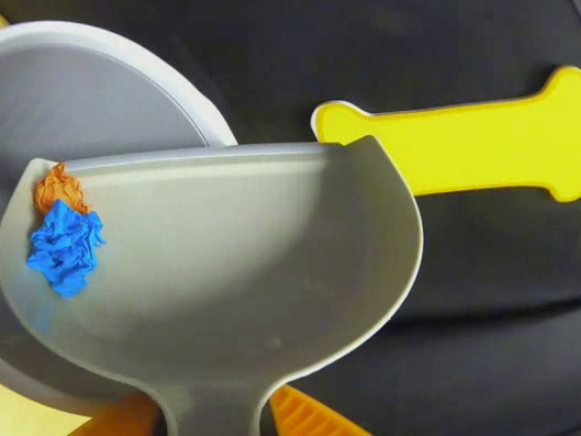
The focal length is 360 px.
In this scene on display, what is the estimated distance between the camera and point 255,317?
6.49 inches

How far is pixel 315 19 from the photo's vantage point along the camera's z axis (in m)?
0.38

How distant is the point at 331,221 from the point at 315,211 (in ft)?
0.04

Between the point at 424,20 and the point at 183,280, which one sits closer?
the point at 183,280

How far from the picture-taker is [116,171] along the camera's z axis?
0.18m

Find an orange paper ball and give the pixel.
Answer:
(58, 187)

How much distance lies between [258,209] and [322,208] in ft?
0.12

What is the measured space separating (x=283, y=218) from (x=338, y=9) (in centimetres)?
35.1

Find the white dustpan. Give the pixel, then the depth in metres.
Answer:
(235, 266), 0.176 metres

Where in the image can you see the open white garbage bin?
[25, 123]

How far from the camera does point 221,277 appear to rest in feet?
0.57

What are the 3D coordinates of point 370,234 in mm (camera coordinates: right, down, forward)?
(45, 10, 192)

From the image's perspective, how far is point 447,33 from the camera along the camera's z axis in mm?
361

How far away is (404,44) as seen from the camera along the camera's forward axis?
388 millimetres

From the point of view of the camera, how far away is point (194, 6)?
0.38m

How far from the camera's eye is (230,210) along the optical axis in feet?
0.60

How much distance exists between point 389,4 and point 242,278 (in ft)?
1.33

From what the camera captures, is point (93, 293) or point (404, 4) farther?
point (404, 4)

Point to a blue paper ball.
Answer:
[64, 249]

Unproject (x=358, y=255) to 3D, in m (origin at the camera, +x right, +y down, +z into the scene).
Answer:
(0.037, 0.022, 0.186)
